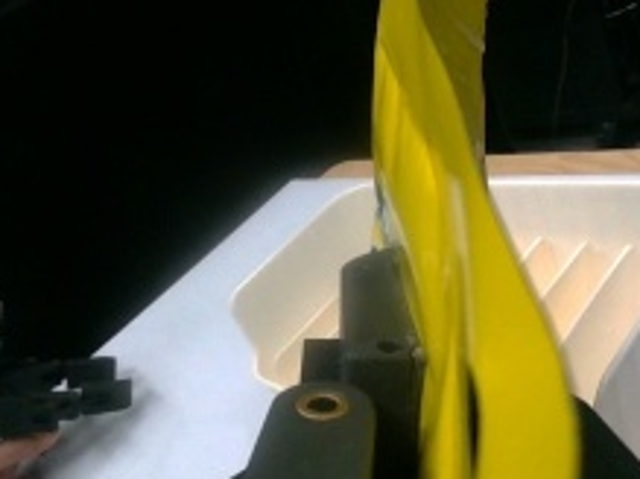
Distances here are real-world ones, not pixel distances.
The direct distance between the spot at [507, 65] and the spot at [287, 74] works out to 59.7 cm.
The direct distance between the spot at [30, 305] and the spot at [138, 232] works out to 24.1 cm.
The direct distance between the spot at [352, 235] and the spot at [188, 419] works out to 18.5 cm.
